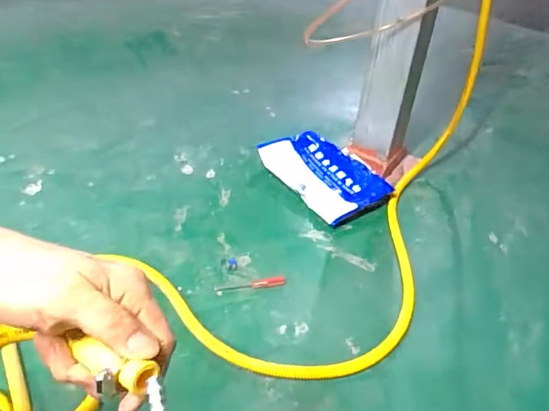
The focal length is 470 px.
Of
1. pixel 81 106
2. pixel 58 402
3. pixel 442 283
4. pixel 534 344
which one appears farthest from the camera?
pixel 81 106

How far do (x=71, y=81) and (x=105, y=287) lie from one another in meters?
1.32

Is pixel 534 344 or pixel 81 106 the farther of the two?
pixel 81 106

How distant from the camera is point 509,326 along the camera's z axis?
2.634ft

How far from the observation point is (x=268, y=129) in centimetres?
137.0

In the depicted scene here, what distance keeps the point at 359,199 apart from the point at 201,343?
0.47m

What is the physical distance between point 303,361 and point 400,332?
0.18 meters

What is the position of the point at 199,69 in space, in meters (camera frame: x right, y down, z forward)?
(-0.245, -0.448, 1.567)

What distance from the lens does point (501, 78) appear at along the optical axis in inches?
68.84

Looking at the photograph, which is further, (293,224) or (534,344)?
(293,224)

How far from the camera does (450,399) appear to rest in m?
0.68

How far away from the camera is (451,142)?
4.307 ft

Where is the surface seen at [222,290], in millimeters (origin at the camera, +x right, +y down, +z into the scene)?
(-89, 147, 825)

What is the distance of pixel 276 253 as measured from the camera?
2.971 ft

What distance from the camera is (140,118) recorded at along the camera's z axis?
1.28m

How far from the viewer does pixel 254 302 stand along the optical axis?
2.649 ft

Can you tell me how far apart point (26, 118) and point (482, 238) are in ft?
3.85

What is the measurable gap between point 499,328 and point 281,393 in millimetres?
401

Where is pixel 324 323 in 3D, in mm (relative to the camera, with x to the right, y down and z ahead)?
(83, 197, 780)

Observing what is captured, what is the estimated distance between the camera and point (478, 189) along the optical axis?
3.745 ft

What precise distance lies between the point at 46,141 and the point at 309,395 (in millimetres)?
948

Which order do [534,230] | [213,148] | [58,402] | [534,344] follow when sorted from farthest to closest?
[213,148] → [534,230] → [534,344] → [58,402]

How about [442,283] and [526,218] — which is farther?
[526,218]
